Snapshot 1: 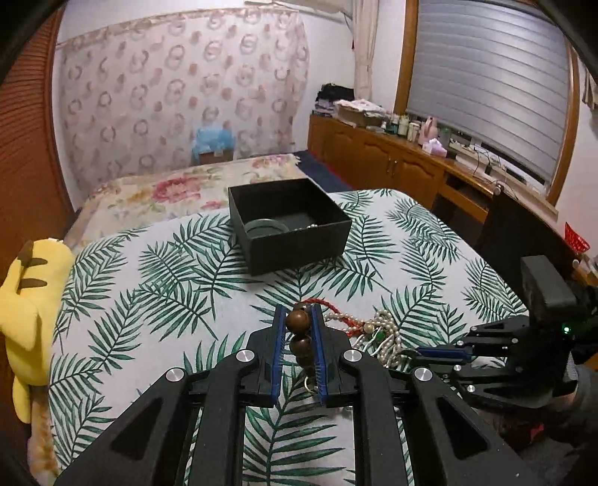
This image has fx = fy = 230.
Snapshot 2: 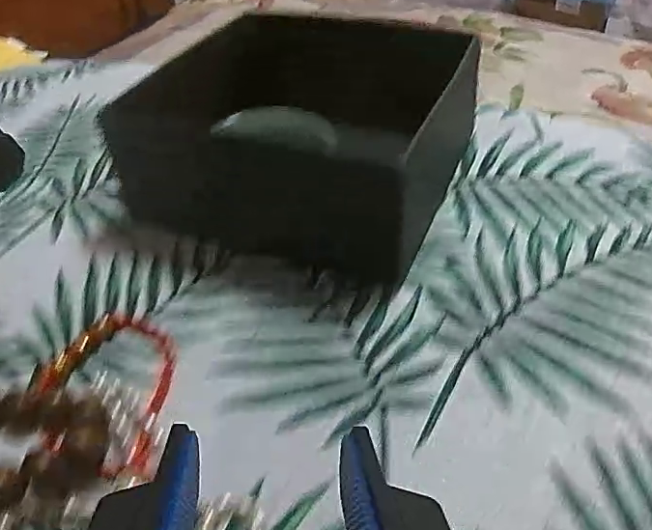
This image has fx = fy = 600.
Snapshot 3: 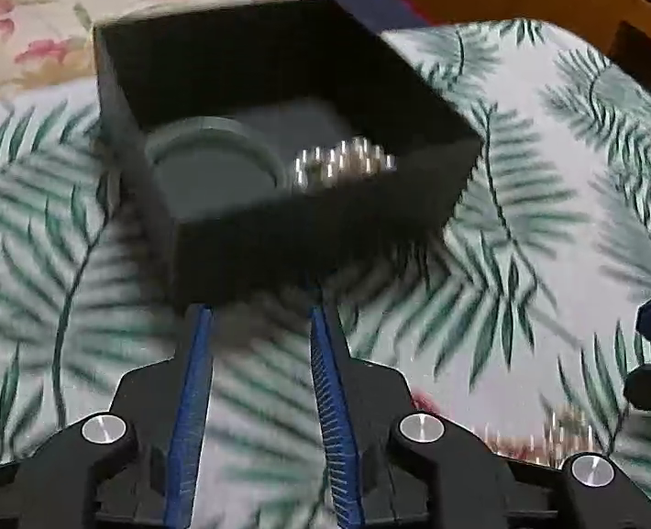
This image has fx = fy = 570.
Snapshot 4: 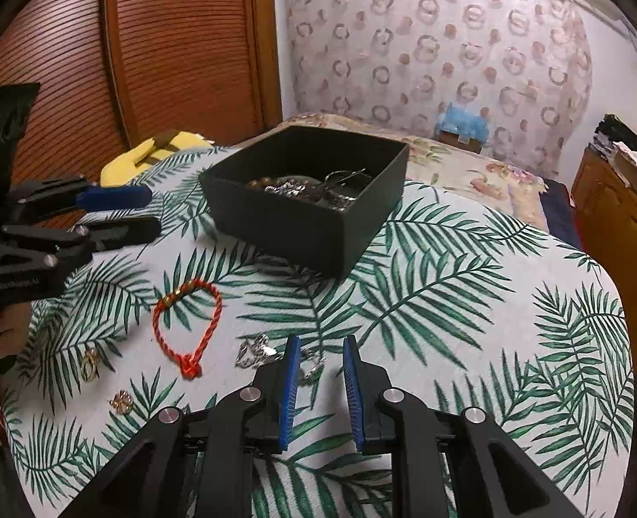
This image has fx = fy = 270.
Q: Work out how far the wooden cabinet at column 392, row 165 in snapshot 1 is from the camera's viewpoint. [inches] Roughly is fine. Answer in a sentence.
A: That's 55in.
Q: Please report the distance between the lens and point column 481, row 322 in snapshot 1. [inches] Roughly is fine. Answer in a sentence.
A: I'd estimate 9in.
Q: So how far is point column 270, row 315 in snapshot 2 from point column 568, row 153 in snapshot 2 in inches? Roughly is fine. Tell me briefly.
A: Estimated: 7in.
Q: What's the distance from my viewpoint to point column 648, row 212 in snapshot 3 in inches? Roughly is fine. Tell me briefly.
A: Roughly 12in from the viewpoint.
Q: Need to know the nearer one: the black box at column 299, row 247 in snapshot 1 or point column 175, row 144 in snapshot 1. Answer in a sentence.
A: Pretty sure it's the black box at column 299, row 247 in snapshot 1.
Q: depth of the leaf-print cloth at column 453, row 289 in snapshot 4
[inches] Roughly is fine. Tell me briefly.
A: Looks like 7in.
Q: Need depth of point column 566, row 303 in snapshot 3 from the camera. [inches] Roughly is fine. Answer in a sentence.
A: I'd estimate 10in.
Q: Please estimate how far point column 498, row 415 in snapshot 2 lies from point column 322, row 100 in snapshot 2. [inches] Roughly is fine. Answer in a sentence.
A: The distance is about 8in.
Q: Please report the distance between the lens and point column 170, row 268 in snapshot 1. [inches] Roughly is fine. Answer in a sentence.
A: It's 10in away.
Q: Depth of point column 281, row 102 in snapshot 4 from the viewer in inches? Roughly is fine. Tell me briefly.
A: Roughly 81in from the viewpoint.
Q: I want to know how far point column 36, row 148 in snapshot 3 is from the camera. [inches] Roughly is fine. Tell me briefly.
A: Somewhere near 9in.
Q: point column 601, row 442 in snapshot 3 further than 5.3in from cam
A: yes
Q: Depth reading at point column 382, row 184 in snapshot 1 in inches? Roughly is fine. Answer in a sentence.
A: I'd say 61in.
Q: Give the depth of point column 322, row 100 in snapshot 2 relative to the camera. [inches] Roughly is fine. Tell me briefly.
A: Estimated at 12in.
